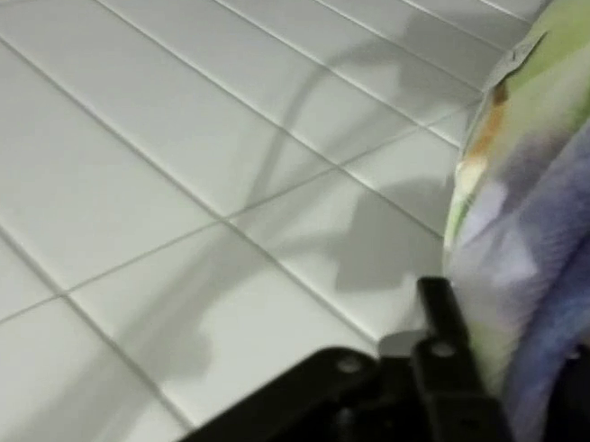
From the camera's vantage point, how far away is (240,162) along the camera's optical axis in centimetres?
35.5

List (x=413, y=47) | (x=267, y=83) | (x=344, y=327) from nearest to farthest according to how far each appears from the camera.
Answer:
1. (x=344, y=327)
2. (x=267, y=83)
3. (x=413, y=47)

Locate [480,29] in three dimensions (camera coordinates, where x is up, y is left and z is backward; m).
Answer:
(0.158, -0.153, -0.543)

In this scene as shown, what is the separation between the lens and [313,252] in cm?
31.1

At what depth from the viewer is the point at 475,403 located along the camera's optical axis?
0.100m

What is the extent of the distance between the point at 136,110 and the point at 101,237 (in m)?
0.104

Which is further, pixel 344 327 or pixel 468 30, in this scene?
pixel 468 30

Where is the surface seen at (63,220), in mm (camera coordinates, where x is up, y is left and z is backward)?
(0, 102, -304)

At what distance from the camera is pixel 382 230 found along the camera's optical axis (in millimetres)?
329

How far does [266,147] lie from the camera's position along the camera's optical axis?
369mm

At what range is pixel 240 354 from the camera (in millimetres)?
260

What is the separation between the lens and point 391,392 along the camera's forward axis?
4.72 inches

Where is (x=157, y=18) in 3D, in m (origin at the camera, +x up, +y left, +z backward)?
(0.136, 0.091, -0.462)

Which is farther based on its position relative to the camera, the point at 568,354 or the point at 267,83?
the point at 267,83

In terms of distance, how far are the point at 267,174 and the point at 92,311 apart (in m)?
0.122

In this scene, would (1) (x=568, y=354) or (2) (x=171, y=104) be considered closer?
(1) (x=568, y=354)

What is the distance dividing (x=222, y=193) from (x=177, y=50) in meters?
0.144

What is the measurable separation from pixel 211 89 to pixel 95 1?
0.402ft

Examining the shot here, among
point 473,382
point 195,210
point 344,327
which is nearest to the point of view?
point 473,382

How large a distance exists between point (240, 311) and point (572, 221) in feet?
0.565

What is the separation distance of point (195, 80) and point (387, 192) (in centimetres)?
14.0

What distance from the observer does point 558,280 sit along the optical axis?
5.07 inches

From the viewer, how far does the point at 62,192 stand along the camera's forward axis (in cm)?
31.8
